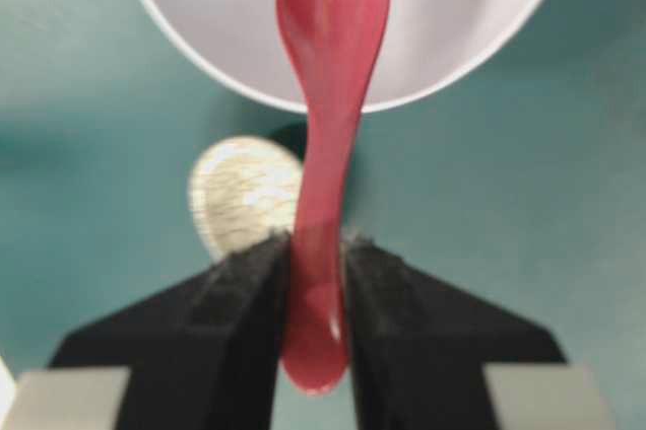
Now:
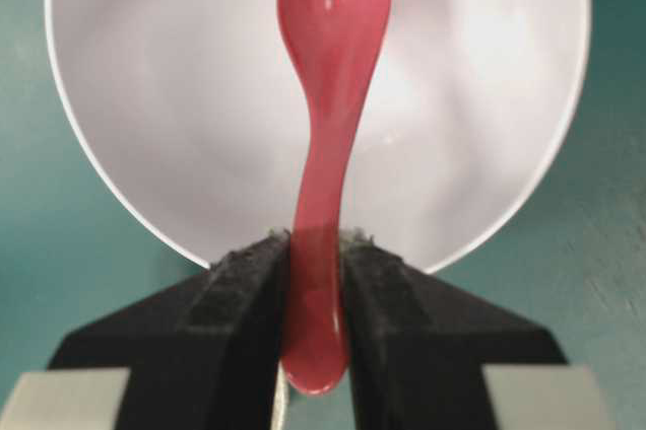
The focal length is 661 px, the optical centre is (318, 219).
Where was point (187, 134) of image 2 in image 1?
out of view
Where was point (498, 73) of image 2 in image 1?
out of view
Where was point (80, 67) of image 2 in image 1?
out of view
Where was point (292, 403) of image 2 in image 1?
hidden
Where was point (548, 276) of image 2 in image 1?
[570, 116]
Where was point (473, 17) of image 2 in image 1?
out of view
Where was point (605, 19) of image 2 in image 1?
out of view
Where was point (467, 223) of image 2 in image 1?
[480, 37]
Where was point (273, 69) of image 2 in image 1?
out of view
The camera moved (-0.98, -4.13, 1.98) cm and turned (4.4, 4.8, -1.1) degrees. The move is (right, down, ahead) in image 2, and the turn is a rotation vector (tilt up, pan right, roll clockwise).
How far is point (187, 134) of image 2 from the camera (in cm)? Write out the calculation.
Same point in image 1: out of view, so can't triangulate
Estimated depth ≈ 22.8 cm
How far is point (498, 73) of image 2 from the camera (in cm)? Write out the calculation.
Same point in image 1: out of view, so can't triangulate
Estimated depth ≈ 20.1 cm
